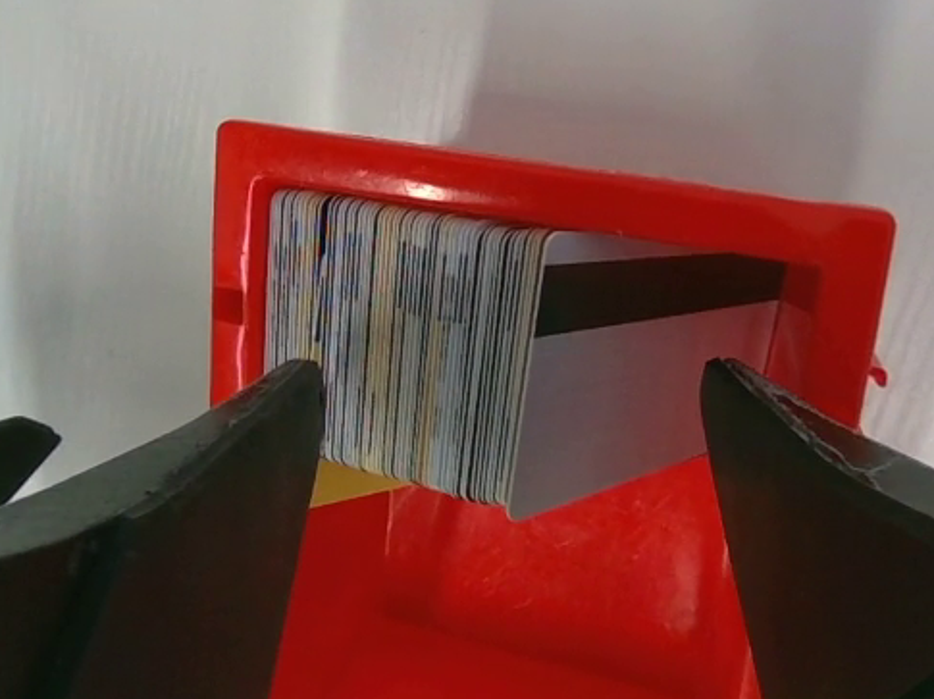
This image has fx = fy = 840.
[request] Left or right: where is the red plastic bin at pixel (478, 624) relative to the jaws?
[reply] left
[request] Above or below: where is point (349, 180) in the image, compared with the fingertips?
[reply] above
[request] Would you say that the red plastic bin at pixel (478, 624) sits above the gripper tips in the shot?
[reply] no
